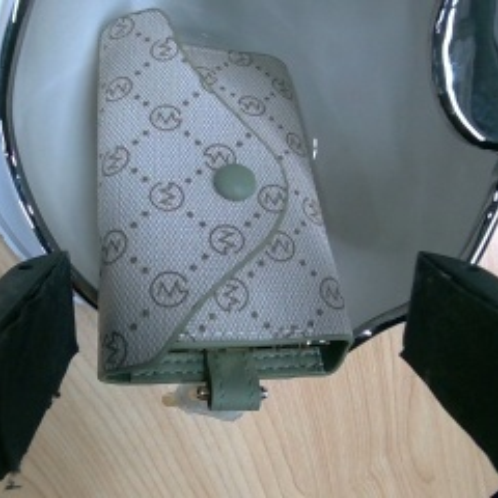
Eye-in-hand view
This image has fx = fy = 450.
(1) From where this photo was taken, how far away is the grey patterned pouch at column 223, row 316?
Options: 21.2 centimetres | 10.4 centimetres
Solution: 10.4 centimetres
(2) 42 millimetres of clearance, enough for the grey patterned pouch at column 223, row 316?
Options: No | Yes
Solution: No
